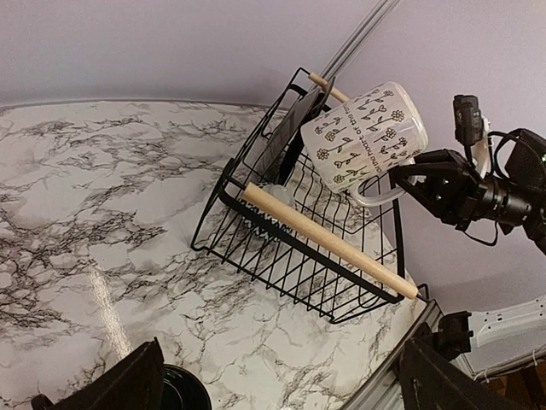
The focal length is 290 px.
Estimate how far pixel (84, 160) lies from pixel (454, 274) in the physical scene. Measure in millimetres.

876 millimetres

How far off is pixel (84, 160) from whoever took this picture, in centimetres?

40 centimetres

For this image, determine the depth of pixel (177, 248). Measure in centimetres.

42 centimetres

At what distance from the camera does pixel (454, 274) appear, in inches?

26 inches

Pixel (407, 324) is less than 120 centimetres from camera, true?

yes

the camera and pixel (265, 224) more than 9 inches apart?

yes

